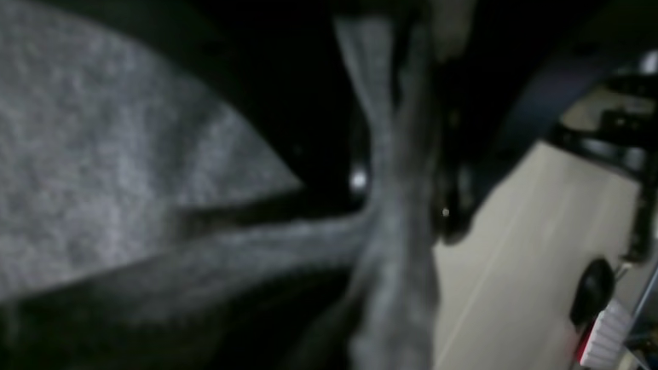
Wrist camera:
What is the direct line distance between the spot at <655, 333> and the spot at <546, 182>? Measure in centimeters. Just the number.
108.4
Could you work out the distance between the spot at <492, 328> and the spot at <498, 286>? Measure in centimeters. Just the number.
5.7
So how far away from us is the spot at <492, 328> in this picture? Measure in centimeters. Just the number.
46.2
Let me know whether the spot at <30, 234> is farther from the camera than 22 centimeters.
no
